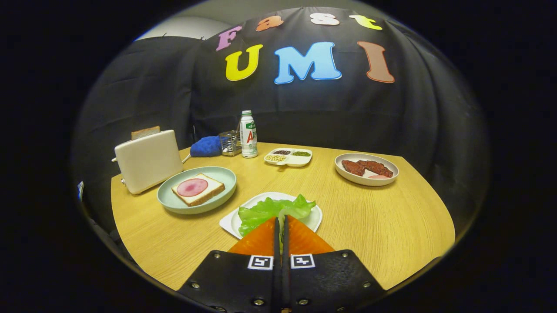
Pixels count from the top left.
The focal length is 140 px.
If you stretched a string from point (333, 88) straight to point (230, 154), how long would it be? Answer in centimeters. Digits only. 60.9
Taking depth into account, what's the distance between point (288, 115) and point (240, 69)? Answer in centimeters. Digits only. 54.0
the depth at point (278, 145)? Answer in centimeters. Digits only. 76.0
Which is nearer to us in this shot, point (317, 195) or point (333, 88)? point (317, 195)
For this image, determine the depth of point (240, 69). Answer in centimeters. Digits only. 74.4
